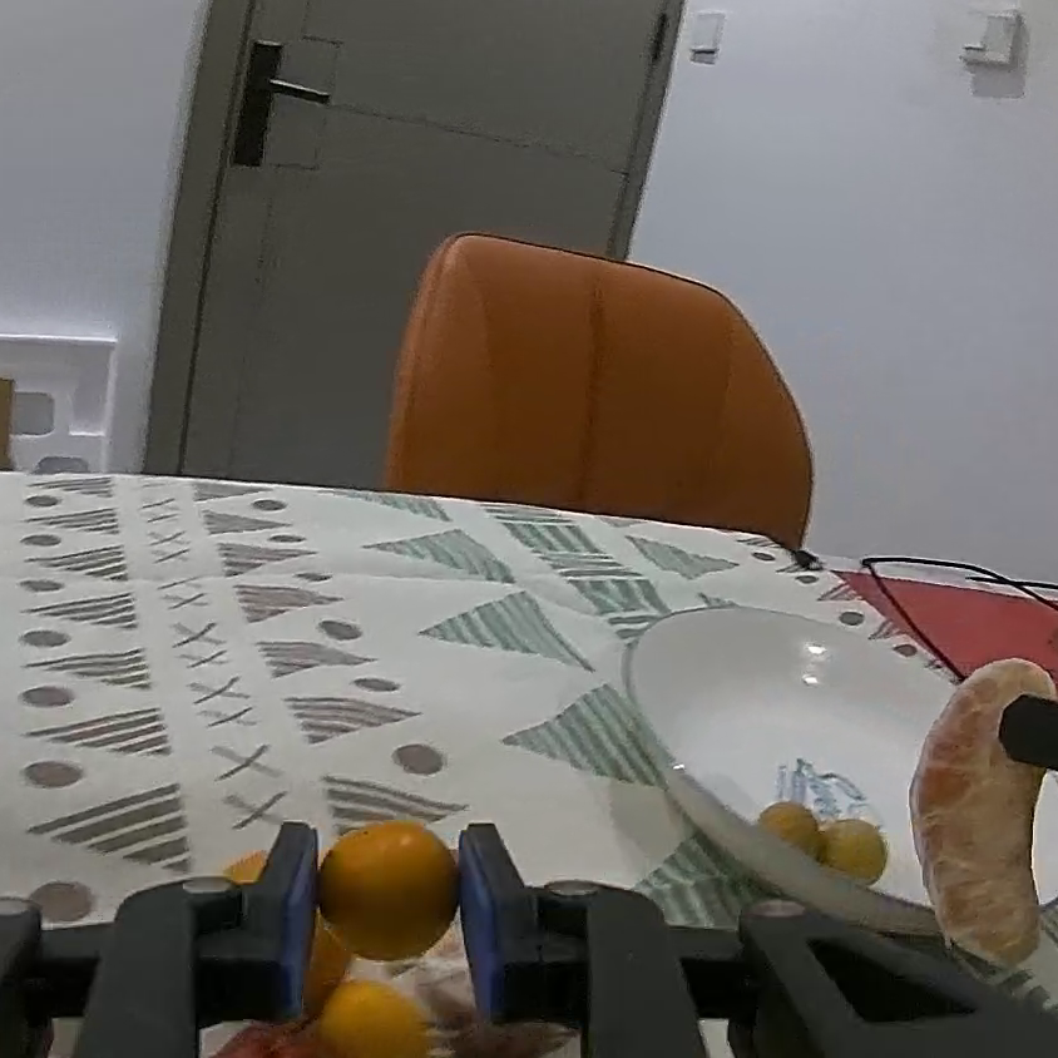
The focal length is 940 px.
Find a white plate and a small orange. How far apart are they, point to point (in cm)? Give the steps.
White plate: pixel (762, 706), depth: about 39.4 cm
Small orange: pixel (386, 875), depth: about 13.3 cm
Difference across the image: about 16.5 cm
Depth difference = 39.4 - 13.3 = 26.1 cm
Total distance = sqrt(difference across the image^2 + depth difference^2) = sqrt(16.5^2 + 26.1^2) = 30.9 cm
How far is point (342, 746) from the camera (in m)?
0.321
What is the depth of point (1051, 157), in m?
0.806
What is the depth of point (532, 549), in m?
0.532
